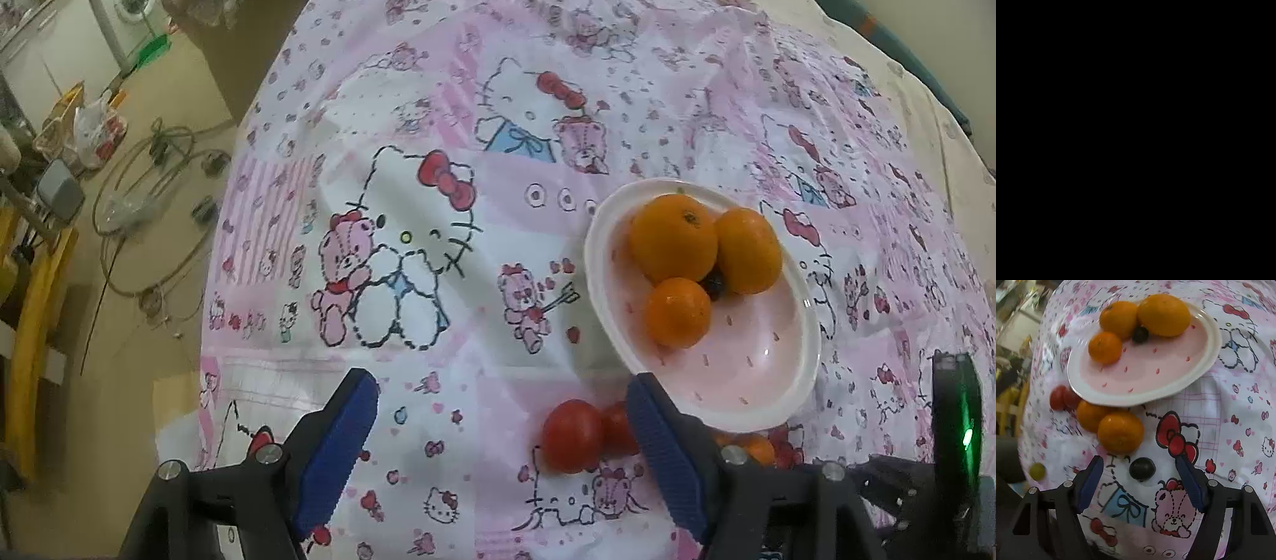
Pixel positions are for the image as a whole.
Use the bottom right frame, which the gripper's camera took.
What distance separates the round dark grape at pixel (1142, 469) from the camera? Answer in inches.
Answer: 4.7 in
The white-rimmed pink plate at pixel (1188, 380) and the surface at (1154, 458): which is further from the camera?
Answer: the surface at (1154, 458)
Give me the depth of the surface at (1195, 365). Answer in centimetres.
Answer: 10.9 cm
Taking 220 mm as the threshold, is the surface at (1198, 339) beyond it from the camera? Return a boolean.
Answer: false
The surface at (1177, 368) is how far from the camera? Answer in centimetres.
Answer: 12.9 cm
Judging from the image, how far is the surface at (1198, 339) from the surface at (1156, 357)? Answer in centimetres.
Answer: 5.8 cm
